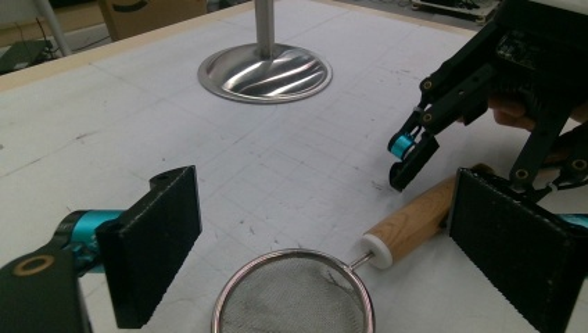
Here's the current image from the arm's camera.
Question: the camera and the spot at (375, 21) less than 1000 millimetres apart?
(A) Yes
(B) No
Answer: (A) Yes

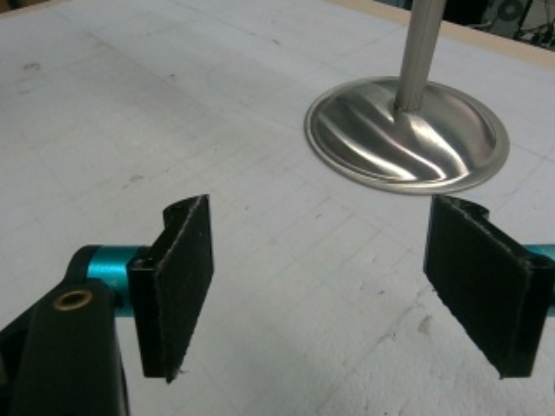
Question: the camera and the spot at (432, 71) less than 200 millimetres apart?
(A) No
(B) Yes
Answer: (A) No

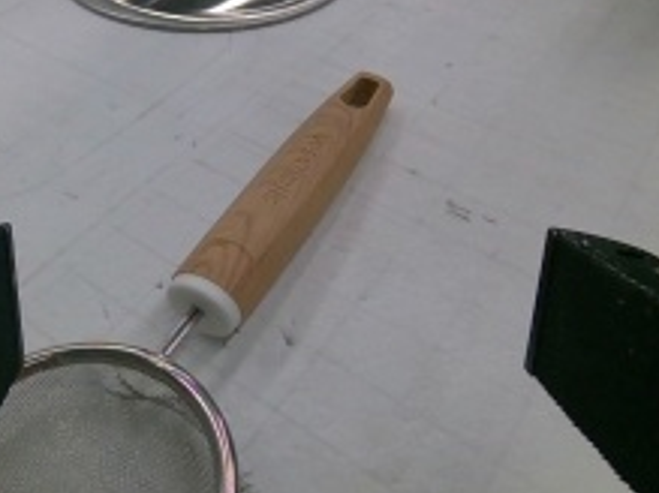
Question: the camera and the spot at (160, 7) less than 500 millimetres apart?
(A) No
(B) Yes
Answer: (B) Yes

